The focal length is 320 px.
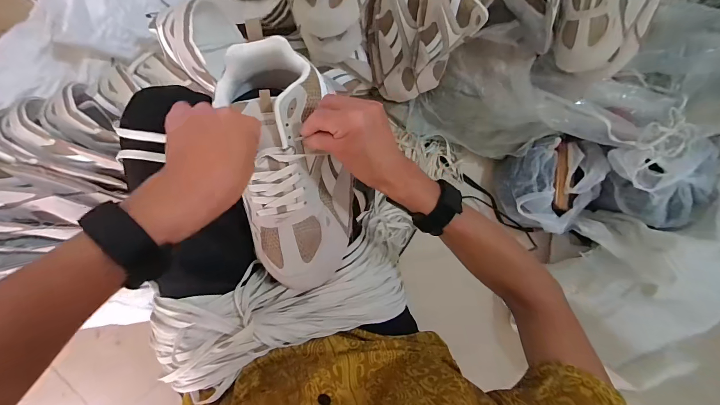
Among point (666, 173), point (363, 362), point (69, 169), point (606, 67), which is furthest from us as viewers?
point (666, 173)

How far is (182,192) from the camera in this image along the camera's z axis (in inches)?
8.44

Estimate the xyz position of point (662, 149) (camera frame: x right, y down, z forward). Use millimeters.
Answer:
(622, -109, 652)

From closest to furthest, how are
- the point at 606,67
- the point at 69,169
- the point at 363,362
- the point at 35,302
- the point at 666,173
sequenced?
the point at 35,302, the point at 363,362, the point at 69,169, the point at 606,67, the point at 666,173

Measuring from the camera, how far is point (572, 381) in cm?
25.9

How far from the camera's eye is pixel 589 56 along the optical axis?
572mm

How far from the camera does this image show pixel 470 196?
2.638 feet

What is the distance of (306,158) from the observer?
1.112ft

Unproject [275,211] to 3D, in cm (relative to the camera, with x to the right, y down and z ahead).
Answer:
(-9.0, 1.0, 33.9)

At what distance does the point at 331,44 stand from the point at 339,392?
1.801ft

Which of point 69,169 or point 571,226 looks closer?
point 69,169

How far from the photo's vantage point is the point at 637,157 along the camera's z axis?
0.643 meters

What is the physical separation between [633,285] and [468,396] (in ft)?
1.950

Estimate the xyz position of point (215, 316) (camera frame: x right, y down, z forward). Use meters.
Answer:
(-0.158, 0.125, 0.347)

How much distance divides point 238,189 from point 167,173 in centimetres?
5.1

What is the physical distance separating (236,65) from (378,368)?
0.364m

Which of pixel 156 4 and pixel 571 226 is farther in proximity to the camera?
pixel 571 226

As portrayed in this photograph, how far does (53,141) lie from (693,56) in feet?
3.946

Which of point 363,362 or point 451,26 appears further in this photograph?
point 451,26

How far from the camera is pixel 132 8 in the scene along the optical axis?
0.583m

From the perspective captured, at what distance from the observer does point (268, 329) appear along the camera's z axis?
0.343m

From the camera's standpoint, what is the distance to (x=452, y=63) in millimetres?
671

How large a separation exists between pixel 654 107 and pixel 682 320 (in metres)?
0.463
